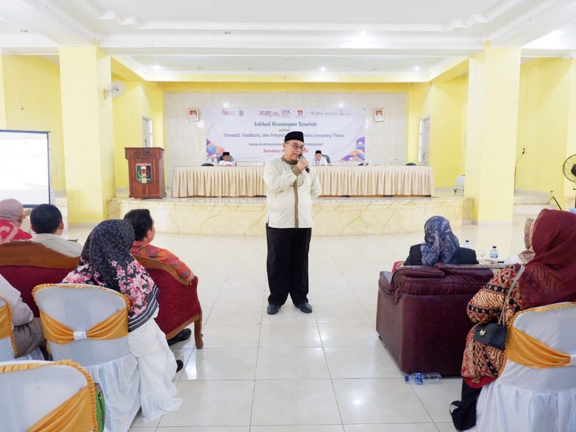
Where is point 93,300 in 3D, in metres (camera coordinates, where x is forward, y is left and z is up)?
(1.76, 0.80, -0.35)

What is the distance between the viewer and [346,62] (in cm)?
999

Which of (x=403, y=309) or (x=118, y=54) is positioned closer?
(x=403, y=309)

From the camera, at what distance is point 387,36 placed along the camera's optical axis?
7.69 m

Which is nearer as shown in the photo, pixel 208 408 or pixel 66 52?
pixel 208 408

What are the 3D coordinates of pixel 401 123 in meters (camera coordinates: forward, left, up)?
(12.42, -3.29, 2.68)

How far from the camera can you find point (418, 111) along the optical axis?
1227cm

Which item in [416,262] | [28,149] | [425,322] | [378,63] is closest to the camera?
[425,322]

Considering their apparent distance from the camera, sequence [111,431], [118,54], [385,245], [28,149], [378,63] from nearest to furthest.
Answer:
[111,431]
[28,149]
[385,245]
[118,54]
[378,63]

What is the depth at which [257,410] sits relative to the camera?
6.99 feet

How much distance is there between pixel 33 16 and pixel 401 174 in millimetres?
6660

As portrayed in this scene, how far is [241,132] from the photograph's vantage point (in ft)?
40.0

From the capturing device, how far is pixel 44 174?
4.74m

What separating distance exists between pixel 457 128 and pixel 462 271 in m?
10.1

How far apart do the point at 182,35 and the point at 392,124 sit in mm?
6876

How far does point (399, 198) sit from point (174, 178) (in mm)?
4388

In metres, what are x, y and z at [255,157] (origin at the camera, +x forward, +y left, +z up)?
(12.35, 0.93, 1.69)

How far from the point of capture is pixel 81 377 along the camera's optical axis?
1.01 m

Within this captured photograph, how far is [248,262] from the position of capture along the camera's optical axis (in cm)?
536

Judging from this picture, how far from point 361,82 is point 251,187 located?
5.12 m

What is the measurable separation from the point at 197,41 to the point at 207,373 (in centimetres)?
665

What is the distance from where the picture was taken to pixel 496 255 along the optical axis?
12.3 ft

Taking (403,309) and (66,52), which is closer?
(403,309)
